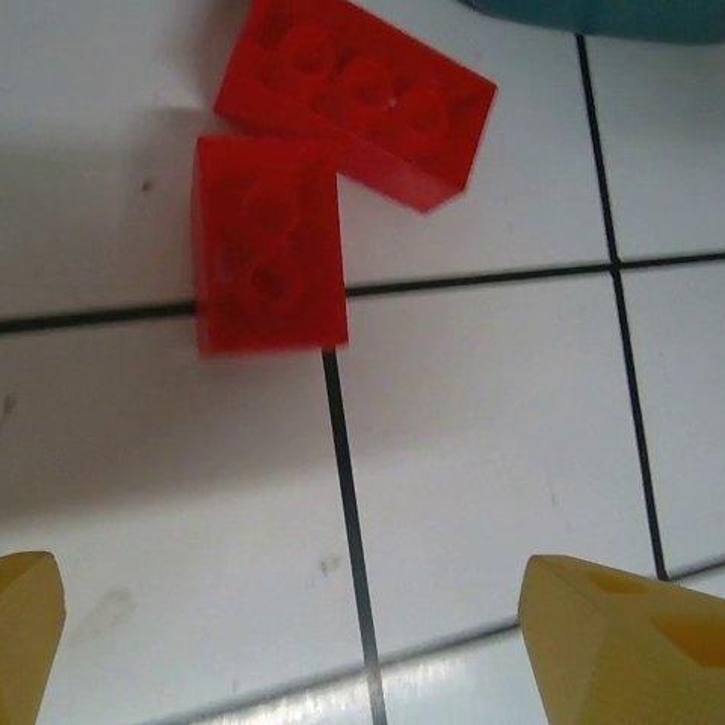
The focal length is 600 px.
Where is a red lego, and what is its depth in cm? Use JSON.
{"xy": [320, 68], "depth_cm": 13.6}
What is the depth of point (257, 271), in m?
0.131
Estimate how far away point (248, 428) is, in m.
0.152
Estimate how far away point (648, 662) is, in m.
0.063
